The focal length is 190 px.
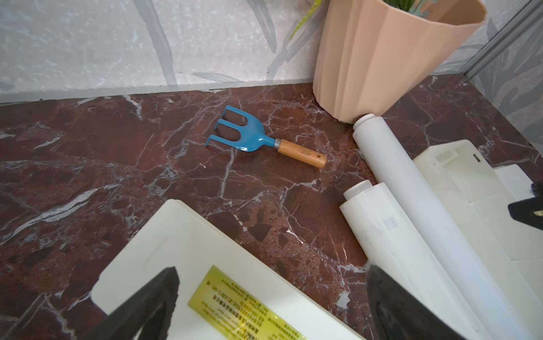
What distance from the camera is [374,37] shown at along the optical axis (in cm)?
23.7

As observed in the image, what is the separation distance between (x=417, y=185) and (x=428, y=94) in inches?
12.76

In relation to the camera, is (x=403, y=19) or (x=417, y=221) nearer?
(x=403, y=19)

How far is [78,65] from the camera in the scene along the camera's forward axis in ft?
1.041

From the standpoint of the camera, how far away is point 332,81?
1.061 feet

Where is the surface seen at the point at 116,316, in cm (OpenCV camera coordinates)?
(-5.3, 4.7, 6.5)

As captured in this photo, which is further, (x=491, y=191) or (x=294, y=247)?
(x=491, y=191)

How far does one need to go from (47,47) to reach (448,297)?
0.617 meters

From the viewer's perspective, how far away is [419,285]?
0.202 meters

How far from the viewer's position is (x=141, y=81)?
365 mm

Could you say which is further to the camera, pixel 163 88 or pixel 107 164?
pixel 163 88

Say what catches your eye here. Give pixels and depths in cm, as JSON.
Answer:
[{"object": "blue hand fork", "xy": [249, 135], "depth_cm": 30.6}, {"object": "flower pot", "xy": [382, 59], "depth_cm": 25.2}, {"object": "marble tabletop", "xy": [88, 161], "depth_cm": 27.2}, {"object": "closed dispenser", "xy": [181, 250], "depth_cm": 15.8}]

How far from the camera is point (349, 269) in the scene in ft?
0.836

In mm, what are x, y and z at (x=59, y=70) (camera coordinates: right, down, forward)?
(-352, -155, 316)

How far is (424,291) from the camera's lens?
7.87 inches

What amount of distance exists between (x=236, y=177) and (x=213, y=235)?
13.4 centimetres

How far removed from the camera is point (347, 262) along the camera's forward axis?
0.259m

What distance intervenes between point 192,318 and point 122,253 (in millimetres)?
73
